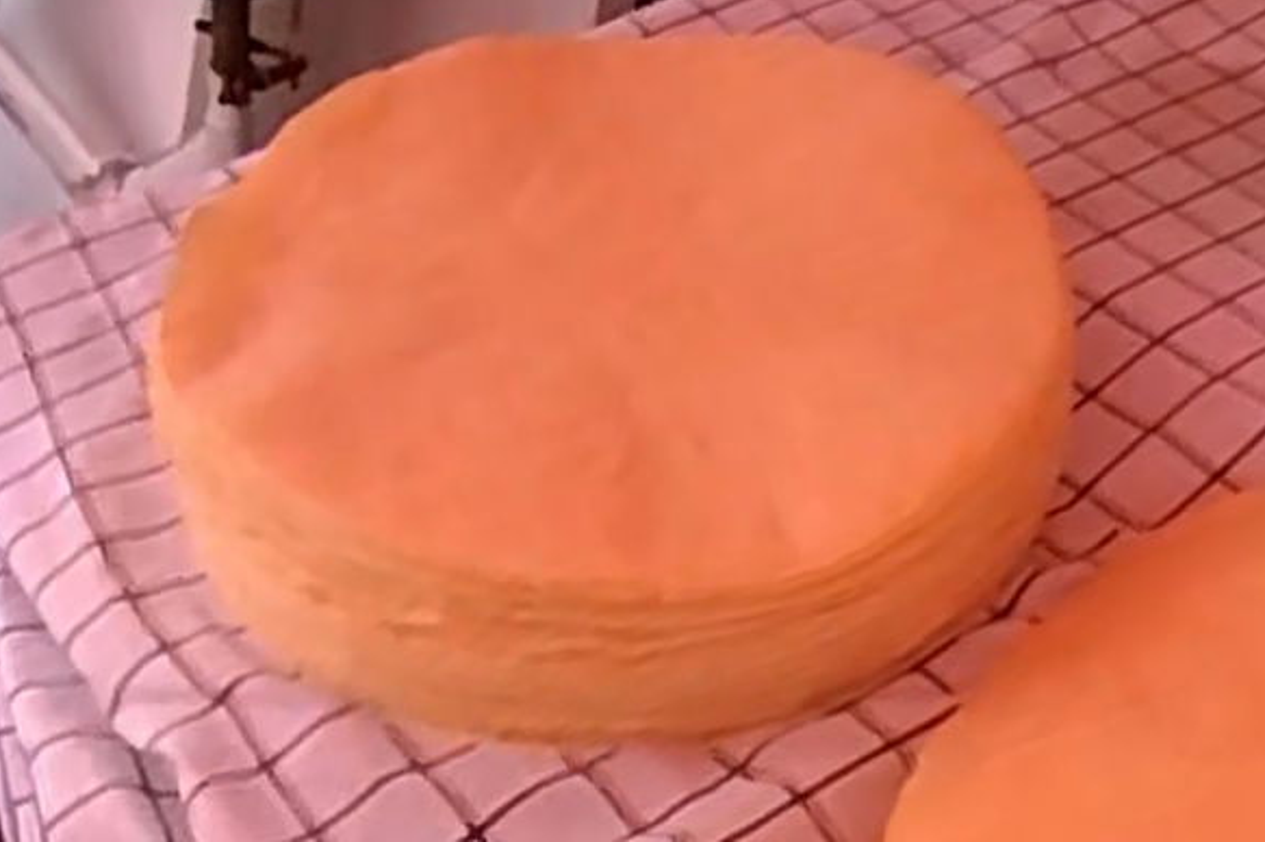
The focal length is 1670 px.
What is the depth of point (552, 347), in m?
0.663
